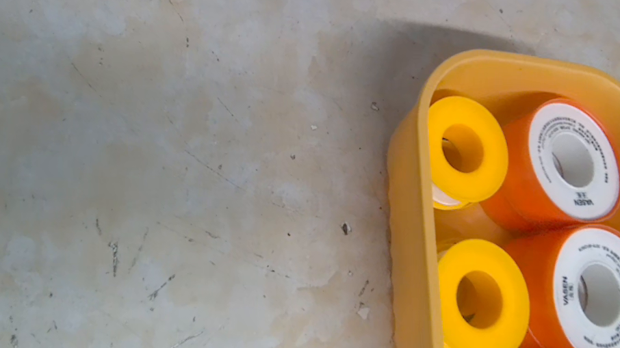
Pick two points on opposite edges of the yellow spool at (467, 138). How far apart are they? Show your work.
Physical size ≈ 5.8 cm
Endpoints: (465, 97), (472, 202)
Size in pixels = √((472 − 465)² + (202 − 97)²) = 105 px
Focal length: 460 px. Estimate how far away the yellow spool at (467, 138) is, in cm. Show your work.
Depth = focal length × physical size / size in pixels = 460 × 5.8 / 105 = 25.4 cm
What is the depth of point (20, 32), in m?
0.26
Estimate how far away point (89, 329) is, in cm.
22.7
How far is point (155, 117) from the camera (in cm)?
26.4
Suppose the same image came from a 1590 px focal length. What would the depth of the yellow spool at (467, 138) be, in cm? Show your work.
Depth = focal length × physical size / size in pixels = 1590 × 5.8 / 105 = 87.8 cm
